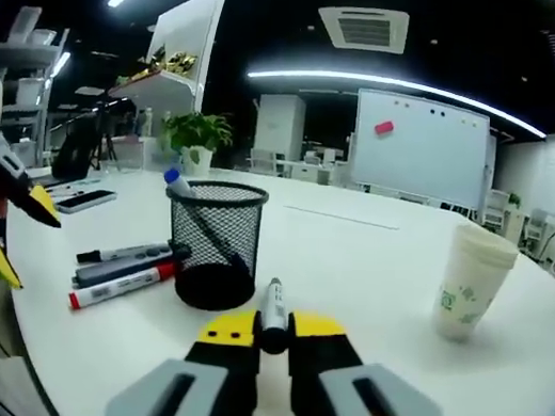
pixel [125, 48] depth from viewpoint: 2450 millimetres
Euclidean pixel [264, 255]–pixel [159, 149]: 1012 millimetres
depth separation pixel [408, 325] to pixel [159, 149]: 863 millimetres
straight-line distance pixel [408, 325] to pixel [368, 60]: 3819 millimetres
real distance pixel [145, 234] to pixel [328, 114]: 6072 millimetres
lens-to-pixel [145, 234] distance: 299 millimetres
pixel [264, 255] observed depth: 294 millimetres
